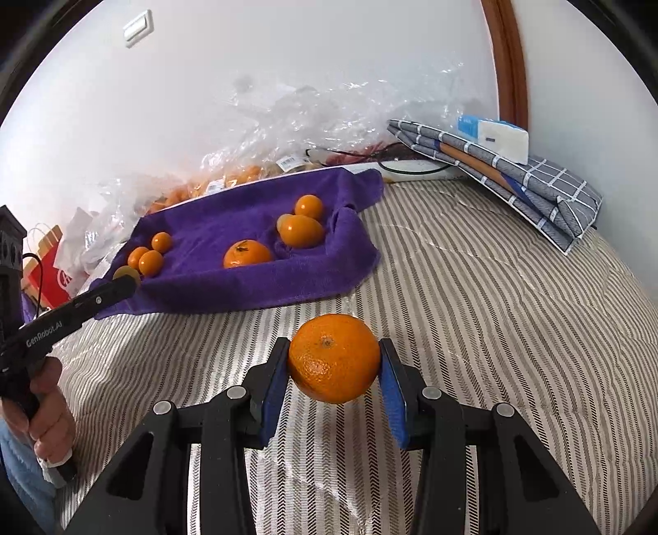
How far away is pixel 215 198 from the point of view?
354 mm

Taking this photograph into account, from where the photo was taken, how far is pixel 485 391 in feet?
0.382

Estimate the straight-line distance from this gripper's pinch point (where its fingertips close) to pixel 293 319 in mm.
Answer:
66

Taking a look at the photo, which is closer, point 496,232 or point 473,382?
point 473,382

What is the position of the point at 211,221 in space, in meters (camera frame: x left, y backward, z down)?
(0.188, -0.352, -0.089)

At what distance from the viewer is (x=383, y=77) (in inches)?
15.06

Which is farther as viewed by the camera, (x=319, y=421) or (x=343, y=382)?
(x=319, y=421)

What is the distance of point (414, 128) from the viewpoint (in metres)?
0.304

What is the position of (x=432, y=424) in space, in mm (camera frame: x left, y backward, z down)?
(-30, -63, 44)

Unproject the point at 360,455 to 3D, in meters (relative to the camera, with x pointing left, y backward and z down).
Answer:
(-0.013, -0.106, 0.090)

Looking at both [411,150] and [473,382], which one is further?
[411,150]

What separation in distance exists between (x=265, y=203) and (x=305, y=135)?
0.534 ft

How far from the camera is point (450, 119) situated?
0.386 m

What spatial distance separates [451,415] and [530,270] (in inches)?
7.18

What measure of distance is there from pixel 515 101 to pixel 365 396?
2.073 ft

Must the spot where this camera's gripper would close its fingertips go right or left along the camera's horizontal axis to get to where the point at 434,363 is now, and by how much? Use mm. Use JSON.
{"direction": "right", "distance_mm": 60}

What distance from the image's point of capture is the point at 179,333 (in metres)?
0.193

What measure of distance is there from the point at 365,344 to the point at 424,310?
0.085 metres

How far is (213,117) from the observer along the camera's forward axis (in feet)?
1.373

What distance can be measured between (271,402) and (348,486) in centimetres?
6.9

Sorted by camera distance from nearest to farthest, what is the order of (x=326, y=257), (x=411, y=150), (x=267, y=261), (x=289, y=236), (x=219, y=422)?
(x=219, y=422), (x=326, y=257), (x=267, y=261), (x=289, y=236), (x=411, y=150)

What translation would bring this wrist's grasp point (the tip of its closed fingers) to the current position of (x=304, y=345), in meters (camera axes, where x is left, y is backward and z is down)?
(0.013, 0.027, -0.009)

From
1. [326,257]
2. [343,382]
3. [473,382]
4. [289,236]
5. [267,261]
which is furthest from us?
[289,236]

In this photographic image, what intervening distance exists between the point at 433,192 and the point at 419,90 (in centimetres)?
26.7

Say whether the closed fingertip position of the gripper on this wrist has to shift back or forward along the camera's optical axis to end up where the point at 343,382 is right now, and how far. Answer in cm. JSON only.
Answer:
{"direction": "back", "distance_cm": 3.6}

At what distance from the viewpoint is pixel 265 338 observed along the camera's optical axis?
176 mm

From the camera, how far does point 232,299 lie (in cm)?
19.6
